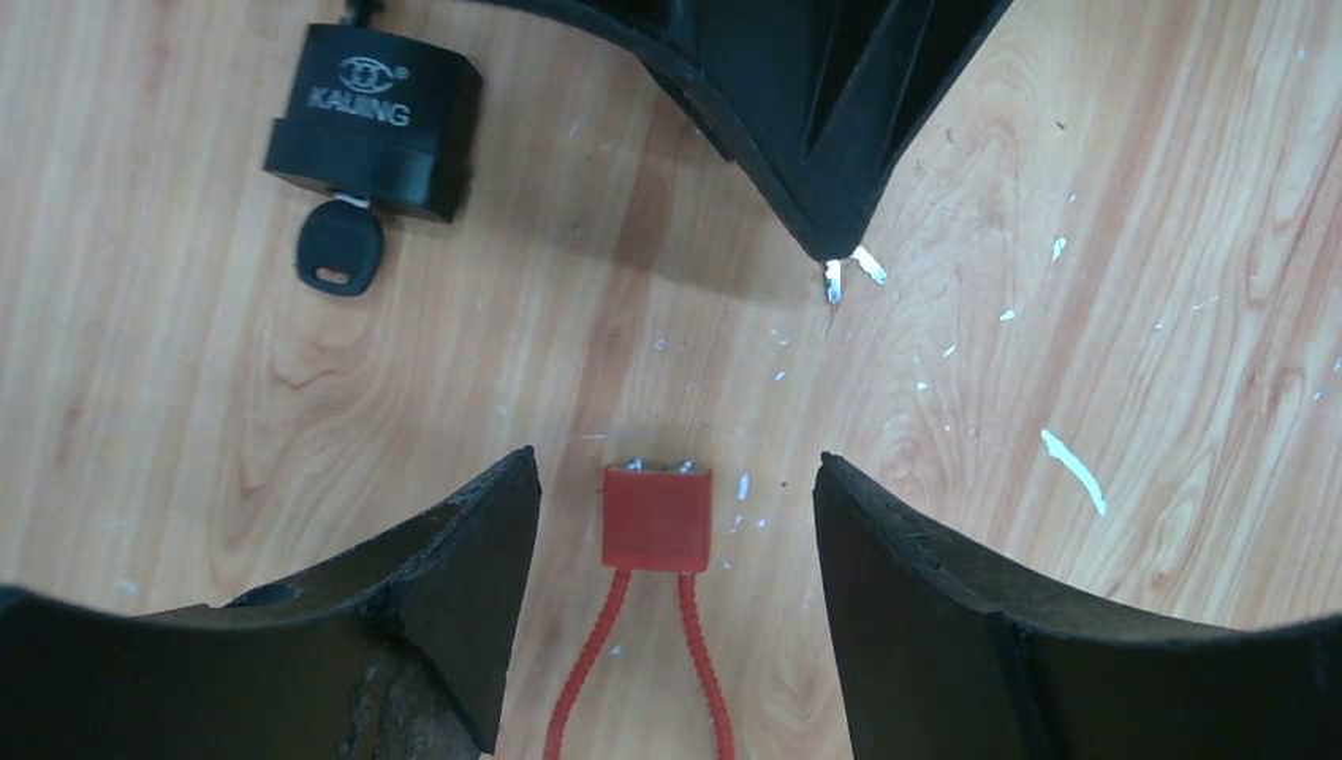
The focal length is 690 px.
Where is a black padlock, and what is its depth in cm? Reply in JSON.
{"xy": [375, 130], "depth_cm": 19.8}
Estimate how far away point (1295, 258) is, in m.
0.211
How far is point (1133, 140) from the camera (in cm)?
21.2
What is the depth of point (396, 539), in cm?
9.5
